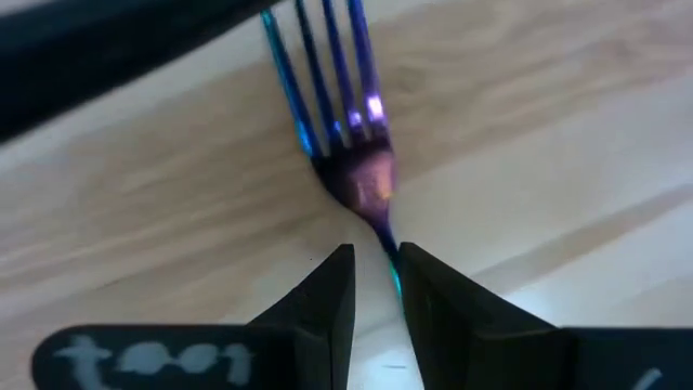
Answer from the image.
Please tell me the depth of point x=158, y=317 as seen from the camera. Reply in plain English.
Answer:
The depth is 104 mm.
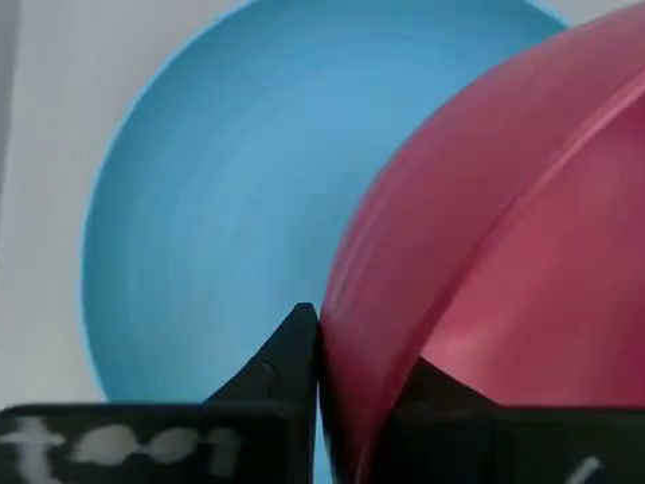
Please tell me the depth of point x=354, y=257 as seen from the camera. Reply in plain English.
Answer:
The depth is 85 mm.
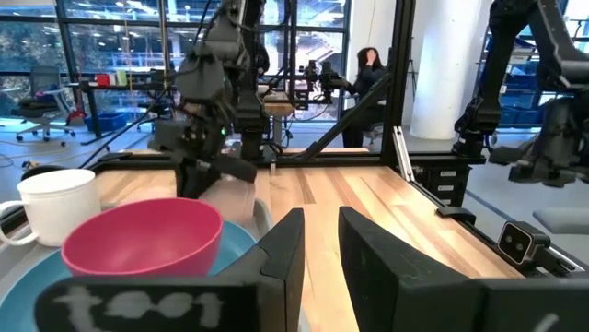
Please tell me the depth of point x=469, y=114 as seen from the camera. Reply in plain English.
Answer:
The depth is 774 mm.
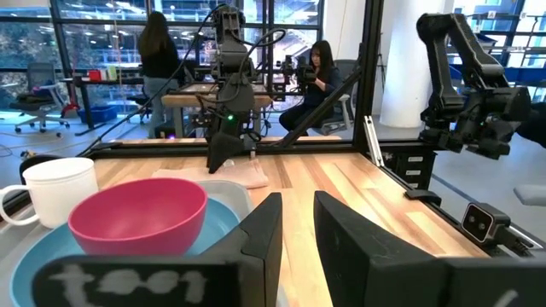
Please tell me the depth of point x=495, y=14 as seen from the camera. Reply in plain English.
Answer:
The depth is 3901 mm.
